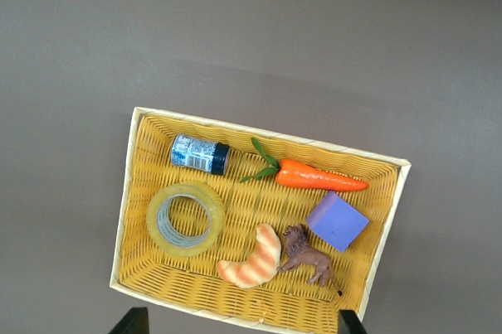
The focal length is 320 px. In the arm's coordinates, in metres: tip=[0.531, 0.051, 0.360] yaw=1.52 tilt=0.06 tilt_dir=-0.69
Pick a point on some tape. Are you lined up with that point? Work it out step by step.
Tape: pixel (184, 220)
Where the gripper would land: (266, 201)
Offset right in the picture ≈ -0.135 m
Offset up in the picture ≈ -0.030 m
Picture right, in the arm's axes = (cos(yaw), sin(yaw)) = (cos(1.52), sin(1.52)) = (0.051, 0.999)
Picture up, in the arm's axes = (-sin(yaw), cos(yaw)) = (-0.999, 0.051)
Move = offset right × picture right + offset up × picture up = -0.135 × (0.051, 0.999) + (-0.030) × (-0.999, 0.051) = (0.023, -0.136) m
Goal = tip + move = (0.531, 0.051) + (0.023, -0.136) = (0.554, -0.085) m
Length of the move = √(0.023² + (-0.136)²) = 0.138 m
Lined up (within 0.02 m)? 0.138 ≥ 0.02, so no
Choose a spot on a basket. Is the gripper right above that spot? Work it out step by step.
Basket: pixel (130, 220)
Where the gripper would land: (266, 201)
Offset right in the picture ≈ -0.204 m
Offset up in the picture ≈ -0.019 m
Picture right, in the arm's axes = (cos(yaw), sin(yaw)) = (cos(1.52), sin(1.52)) = (0.051, 0.999)
Picture up, in the arm's axes = (-sin(yaw), cos(yaw)) = (-0.999, 0.051)
Move = offset right × picture right + offset up × picture up = -0.204 × (0.051, 0.999) + (-0.019) × (-0.999, 0.051) = (0.009, -0.205) m
Goal = tip + move = (0.531, 0.051) + (0.009, -0.205) = (0.540, -0.154) m
Length of the move = √(0.009² + (-0.205)²) = 0.205 m
Lined up (within 0.02 m)? 0.205 ≥ 0.02, so no
